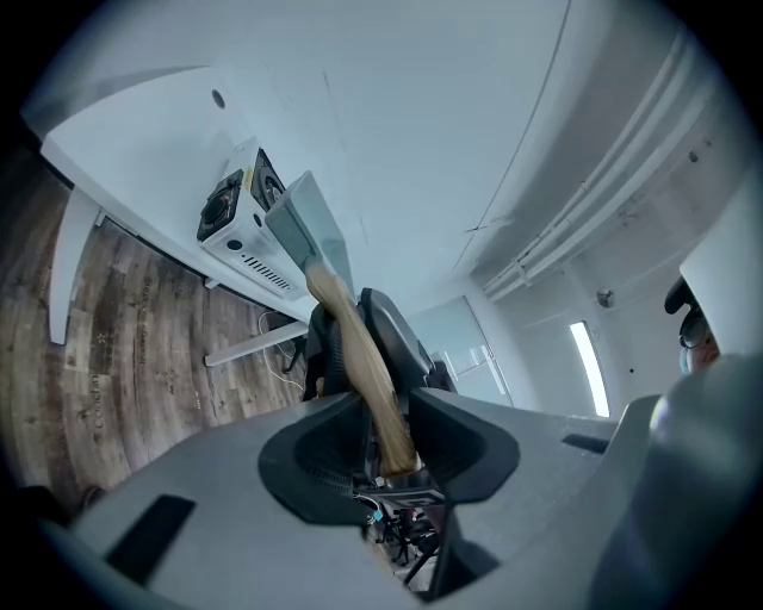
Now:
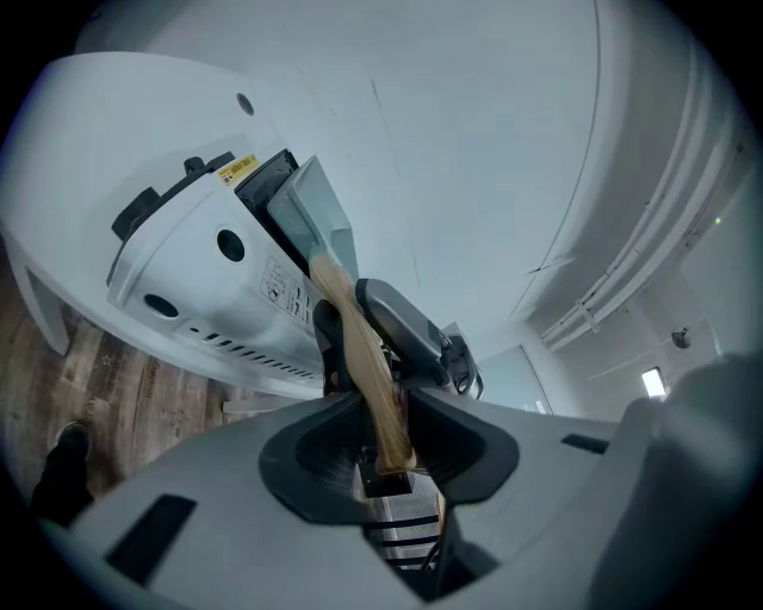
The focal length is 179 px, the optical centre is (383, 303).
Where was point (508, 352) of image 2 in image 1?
[453, 301]
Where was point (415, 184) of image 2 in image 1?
[358, 156]
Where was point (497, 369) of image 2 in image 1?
[443, 317]
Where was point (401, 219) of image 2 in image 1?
[347, 185]
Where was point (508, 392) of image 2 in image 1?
[453, 338]
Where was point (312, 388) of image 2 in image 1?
[287, 302]
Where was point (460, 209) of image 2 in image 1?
[398, 176]
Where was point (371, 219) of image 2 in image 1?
[321, 185]
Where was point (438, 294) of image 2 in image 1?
[383, 249]
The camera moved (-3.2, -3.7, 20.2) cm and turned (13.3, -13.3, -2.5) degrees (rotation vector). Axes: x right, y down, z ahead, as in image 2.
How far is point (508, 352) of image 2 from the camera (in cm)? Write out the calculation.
Same point in image 1: (453, 301)
Lens distortion: too large to triangulate
Depth: about 214.5 cm
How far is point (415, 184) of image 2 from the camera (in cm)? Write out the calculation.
Same point in image 1: (358, 156)
Lens distortion: too large to triangulate
Depth: about 58.3 cm
